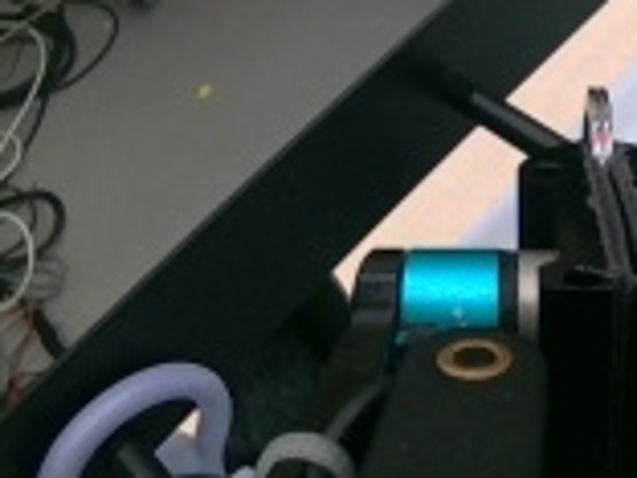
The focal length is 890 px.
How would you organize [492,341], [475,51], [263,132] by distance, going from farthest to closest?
[263,132]
[475,51]
[492,341]

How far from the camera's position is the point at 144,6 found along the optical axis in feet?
4.902

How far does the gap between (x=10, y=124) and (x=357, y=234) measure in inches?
54.73

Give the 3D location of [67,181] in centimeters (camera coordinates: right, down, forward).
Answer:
(-34.3, -8.4, 135.5)

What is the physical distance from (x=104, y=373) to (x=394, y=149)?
0.160 feet

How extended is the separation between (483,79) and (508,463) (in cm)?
8.6

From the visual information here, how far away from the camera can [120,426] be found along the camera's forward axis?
122 mm

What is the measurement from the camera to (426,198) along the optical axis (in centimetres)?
36.0

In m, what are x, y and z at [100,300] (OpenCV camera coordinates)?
(-0.270, 0.076, 1.238)

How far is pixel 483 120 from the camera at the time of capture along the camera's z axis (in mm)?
127

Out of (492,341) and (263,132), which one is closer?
(492,341)

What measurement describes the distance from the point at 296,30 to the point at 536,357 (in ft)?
4.355

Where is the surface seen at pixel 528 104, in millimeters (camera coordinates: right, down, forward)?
(87, -56, 358)

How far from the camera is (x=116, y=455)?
123mm

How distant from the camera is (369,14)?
4.341 feet

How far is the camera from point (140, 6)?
1.497m

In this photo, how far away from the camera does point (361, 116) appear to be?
12.4 centimetres

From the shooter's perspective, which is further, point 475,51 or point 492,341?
point 475,51

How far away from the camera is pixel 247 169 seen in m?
1.262

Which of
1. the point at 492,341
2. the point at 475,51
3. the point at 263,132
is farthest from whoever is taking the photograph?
the point at 263,132

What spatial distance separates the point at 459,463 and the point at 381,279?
32mm

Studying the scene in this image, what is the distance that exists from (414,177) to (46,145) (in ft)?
4.380
